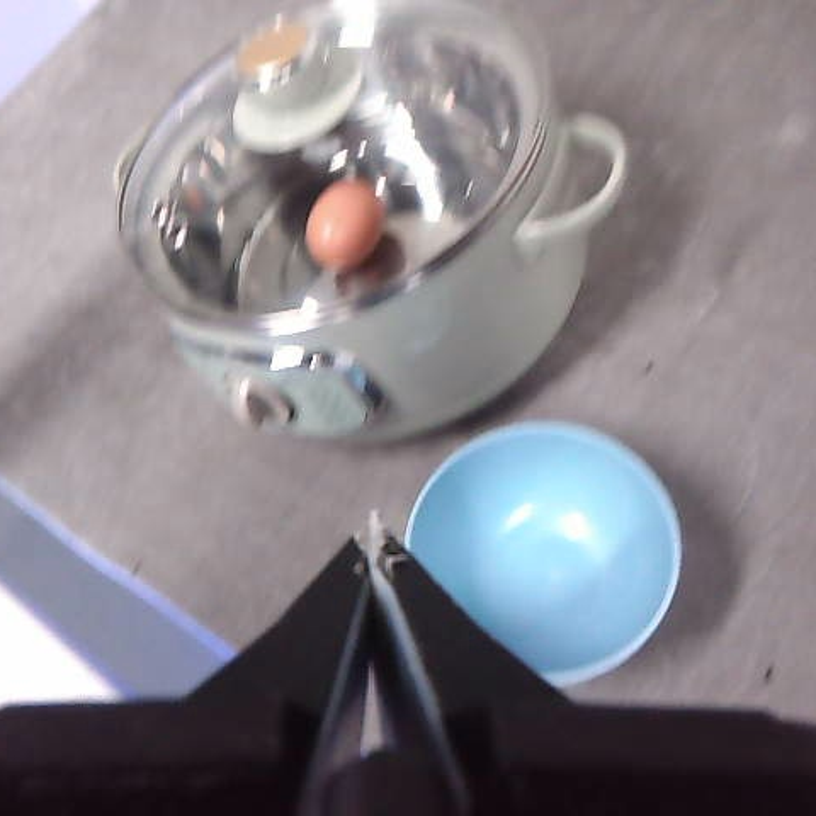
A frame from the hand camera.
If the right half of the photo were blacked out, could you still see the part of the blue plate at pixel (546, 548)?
No

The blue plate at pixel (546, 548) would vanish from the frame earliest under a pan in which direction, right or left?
Left

